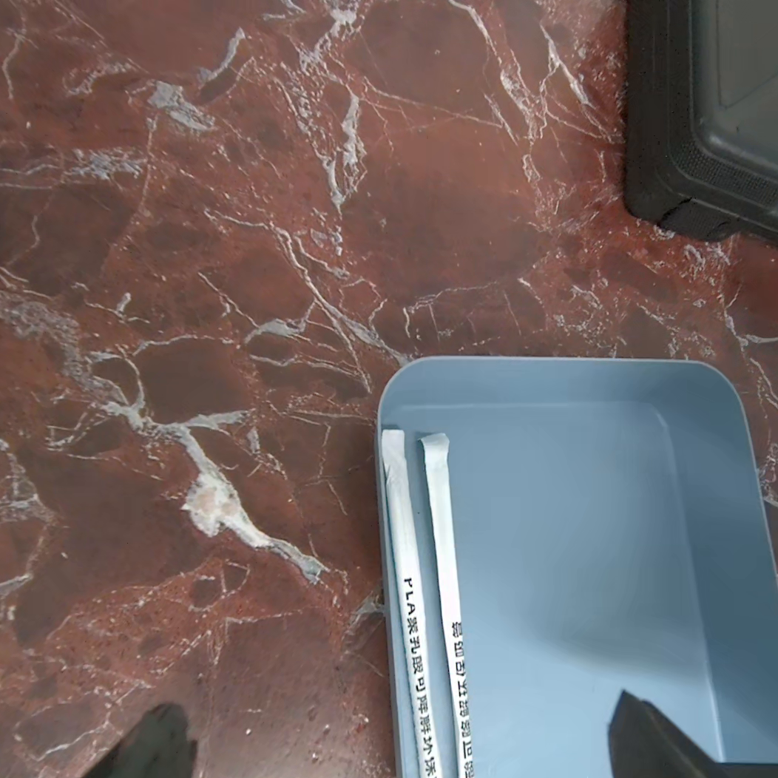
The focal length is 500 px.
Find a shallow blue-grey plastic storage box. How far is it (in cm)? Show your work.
Location: (617, 571)
Opposite edges: (429, 644), (774, 569)
Size in pixels = sqrt((774 - 429)**2 + (644 - 569)**2) = 353 px
True size ~ 16.3 cm
Distance = focal length * true size / size in pixels = 500 * 16.3 / 353 = 23.1 cm
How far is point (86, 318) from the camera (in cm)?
21.3
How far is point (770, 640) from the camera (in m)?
0.227
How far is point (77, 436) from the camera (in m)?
0.204
